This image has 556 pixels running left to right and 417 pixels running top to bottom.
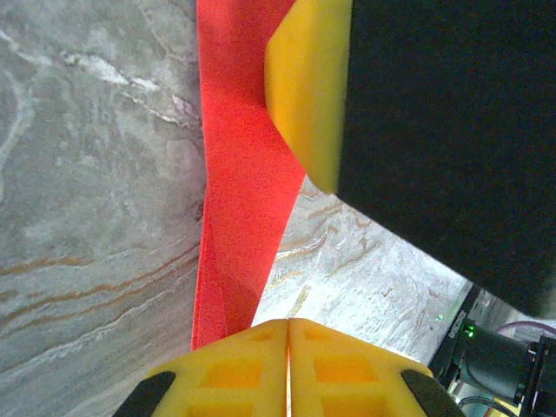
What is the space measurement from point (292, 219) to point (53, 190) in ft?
0.231

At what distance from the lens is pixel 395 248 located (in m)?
0.192

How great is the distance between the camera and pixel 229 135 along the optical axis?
83 millimetres

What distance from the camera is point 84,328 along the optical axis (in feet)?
0.230

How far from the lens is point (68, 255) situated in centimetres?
6.5

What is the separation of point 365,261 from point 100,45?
0.456 ft

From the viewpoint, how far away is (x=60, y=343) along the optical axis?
2.64 inches

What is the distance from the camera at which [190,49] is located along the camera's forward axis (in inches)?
2.96

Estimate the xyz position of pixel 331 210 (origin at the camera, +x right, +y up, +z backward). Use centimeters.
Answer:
(1.9, -0.1, -13.3)

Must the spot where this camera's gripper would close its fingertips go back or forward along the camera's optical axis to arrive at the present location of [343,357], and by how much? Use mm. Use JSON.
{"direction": "back", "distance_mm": 23}

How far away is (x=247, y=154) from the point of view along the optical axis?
0.283 feet

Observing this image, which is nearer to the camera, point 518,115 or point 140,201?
point 518,115

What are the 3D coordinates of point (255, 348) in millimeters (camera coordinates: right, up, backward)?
(-6, -30, -72)

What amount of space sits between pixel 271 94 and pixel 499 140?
0.164 feet

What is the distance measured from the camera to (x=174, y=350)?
0.089 metres

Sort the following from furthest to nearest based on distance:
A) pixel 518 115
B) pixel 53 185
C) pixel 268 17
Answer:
1. pixel 268 17
2. pixel 53 185
3. pixel 518 115

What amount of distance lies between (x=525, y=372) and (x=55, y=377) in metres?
0.390

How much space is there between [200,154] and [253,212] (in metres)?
0.021

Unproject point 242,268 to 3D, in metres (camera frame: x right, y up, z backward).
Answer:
(-0.011, -0.016, -0.092)

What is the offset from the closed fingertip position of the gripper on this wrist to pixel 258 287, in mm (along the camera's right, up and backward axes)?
(-8, 13, -5)

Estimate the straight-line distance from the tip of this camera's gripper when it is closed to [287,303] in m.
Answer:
0.031

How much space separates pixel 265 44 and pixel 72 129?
0.047 meters

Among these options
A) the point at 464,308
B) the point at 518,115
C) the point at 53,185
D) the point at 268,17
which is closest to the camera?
the point at 518,115

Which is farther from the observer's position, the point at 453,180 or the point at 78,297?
the point at 78,297

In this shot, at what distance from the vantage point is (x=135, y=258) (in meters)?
0.075

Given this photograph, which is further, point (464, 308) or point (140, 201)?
point (464, 308)

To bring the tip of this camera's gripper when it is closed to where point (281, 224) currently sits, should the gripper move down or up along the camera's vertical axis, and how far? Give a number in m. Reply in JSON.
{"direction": "up", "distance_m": 0.030}
